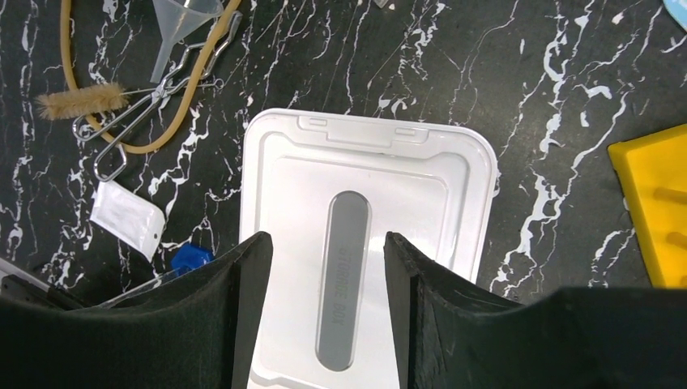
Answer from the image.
Q1. With a horizontal ruler's zero at the left edge of the photo, which has the larger reading, the white box lid at (284,186) or the bristle brush at (81,101)?
A1. the white box lid

Q2. To widen the gap between the white box lid at (284,186) and the bristle brush at (81,101), which way in the picture should the white box lid at (284,186) be slid, left or right?
A2. right

Q3. A scanner reads this picture one horizontal line at a time, beginning with the bottom line. Which of the white box lid at (284,186) or the bristle brush at (81,101) does it reach first?
A3. the white box lid

Q4. If a banner gradually covered the image from the top down, which of the white box lid at (284,186) or the bristle brush at (81,101) would be hidden first?
A4. the bristle brush

